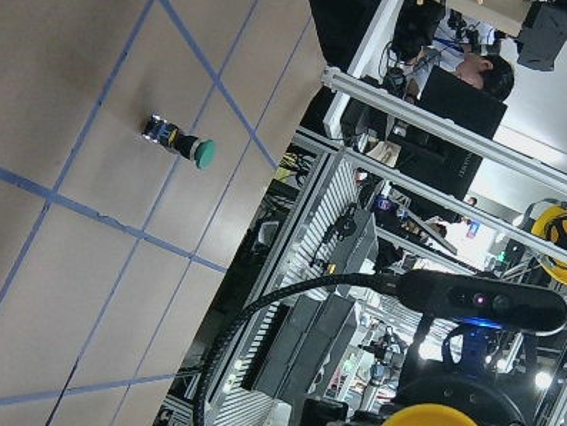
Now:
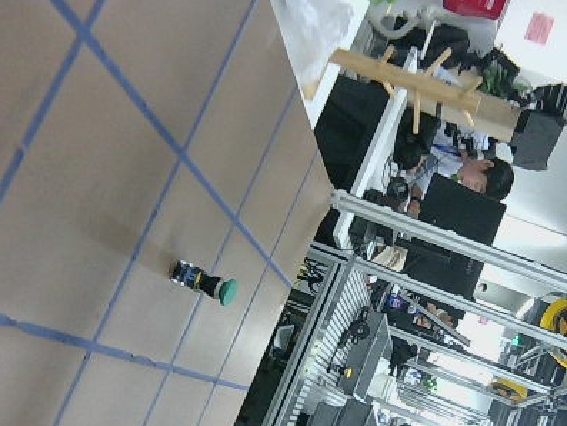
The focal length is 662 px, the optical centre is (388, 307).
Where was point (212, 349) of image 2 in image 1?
[188, 221]
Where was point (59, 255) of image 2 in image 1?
[11, 82]
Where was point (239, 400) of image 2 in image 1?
[216, 282]
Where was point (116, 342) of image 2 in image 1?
[80, 196]
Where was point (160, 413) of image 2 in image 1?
[130, 283]
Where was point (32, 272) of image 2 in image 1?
out of view
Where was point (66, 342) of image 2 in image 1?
[22, 187]
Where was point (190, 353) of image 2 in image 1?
[164, 222]
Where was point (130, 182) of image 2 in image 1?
[95, 9]
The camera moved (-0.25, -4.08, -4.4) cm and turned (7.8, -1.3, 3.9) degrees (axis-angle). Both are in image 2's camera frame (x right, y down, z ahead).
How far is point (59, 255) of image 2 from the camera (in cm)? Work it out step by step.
Match in image 1: (11, 82)
Lens distortion: small
With the camera's turn undone = (11, 82) rotated by (-7.8, 1.3, -3.9) degrees = (32, 205)
Shift in y = 205 − 255 = -50 px
Pixels from centre = 205 − 307 = -102 px
Depth = (focal length × move down − pixels from centre × move ahead) / shift = (662 × (-4.08) − (-102) × (-4.4)) / (-50) = (-2700.96 − 448.8) / (-50) = -3149.76 / (-50) = 63.0 cm
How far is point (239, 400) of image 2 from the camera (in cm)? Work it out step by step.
Match in image 1: (216, 282)
Lens distortion: small
With the camera's turn undone = (216, 282) rotated by (-7.8, 1.3, -3.9) degrees = (233, 383)
Shift in y = 383 − 400 = -17 px
Pixels from centre = 383 − 307 = 76 px
Depth = (focal length × move down − pixels from centre × move ahead) / shift = (662 × (-4.08) − 76 × (-4.4)) / (-17) = (-2700.96 − (-334.4)) / (-17) = -2366.56 / (-17) = 139.2 cm
